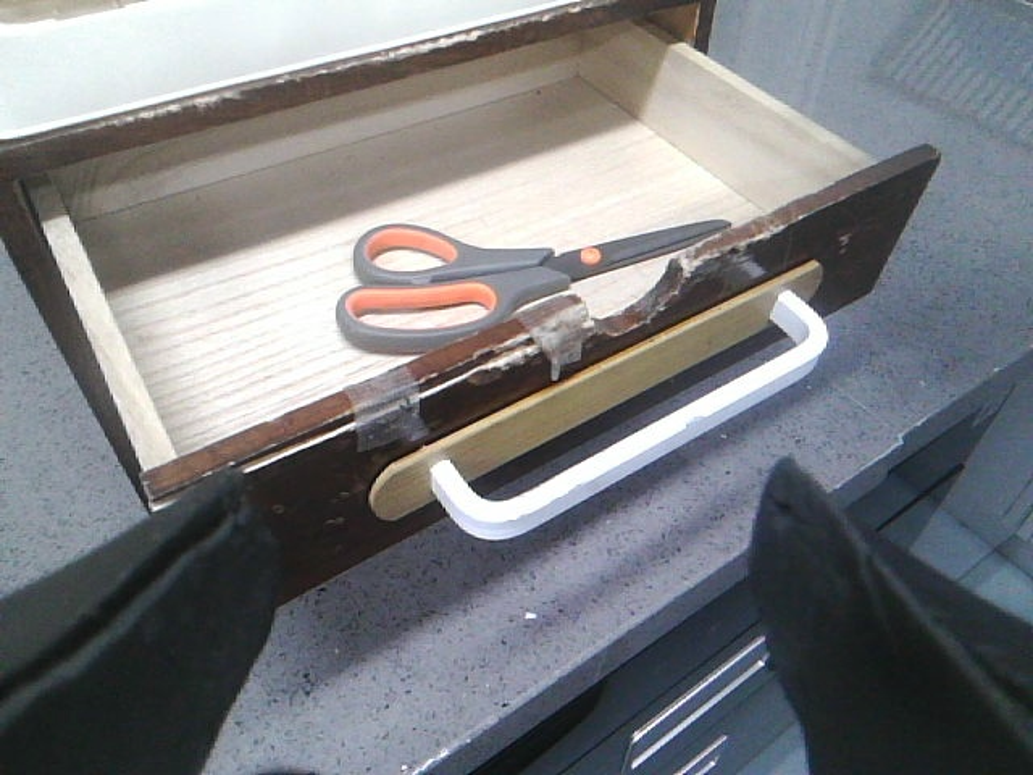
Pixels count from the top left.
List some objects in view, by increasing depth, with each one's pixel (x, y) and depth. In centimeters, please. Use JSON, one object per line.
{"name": "gray orange scissors", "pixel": [501, 281], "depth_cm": 35.0}
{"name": "wooden drawer box", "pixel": [191, 283], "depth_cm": 35.5}

